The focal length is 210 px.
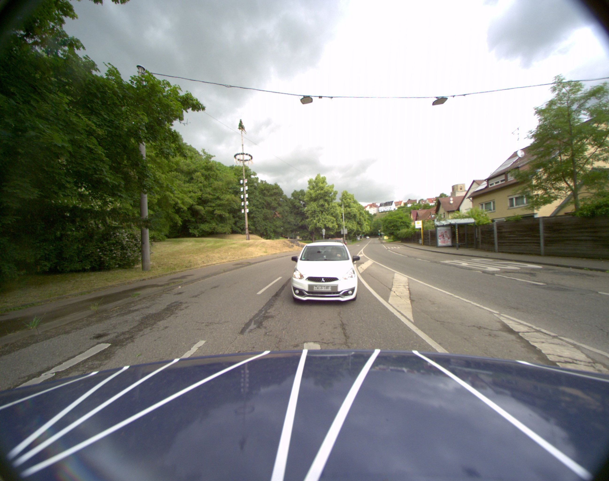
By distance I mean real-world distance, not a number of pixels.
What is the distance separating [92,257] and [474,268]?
1905 centimetres

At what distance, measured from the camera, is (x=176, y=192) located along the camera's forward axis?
72.0ft

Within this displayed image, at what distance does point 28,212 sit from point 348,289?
9.19 m

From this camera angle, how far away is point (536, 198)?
38.9ft

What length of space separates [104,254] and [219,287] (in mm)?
6363

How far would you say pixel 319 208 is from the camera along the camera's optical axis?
44.9m

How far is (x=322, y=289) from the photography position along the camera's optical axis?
15.5 feet

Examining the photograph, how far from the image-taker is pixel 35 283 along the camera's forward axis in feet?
26.3

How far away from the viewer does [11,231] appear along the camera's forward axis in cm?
570

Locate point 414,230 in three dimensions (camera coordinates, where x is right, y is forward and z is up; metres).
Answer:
(18.10, 35.56, 1.97)

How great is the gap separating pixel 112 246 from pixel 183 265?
3.35 meters

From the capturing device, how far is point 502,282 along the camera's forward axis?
7.48m

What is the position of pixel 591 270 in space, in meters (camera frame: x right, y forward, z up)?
(10.53, 7.88, -1.02)

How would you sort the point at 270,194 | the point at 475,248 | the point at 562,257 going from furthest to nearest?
the point at 270,194
the point at 475,248
the point at 562,257

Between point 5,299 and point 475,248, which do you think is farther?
point 475,248

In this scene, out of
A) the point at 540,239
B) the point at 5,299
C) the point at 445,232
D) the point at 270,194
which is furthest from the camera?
the point at 270,194

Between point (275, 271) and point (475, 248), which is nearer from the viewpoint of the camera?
point (275, 271)

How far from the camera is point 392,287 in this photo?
7.17 metres

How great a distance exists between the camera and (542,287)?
6650mm

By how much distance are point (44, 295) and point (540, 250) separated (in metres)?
21.3

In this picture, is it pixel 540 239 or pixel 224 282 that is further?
pixel 540 239

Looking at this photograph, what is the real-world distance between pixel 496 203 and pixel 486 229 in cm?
1507

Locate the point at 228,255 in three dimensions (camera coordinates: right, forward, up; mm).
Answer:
(-6588, 18134, -1074)
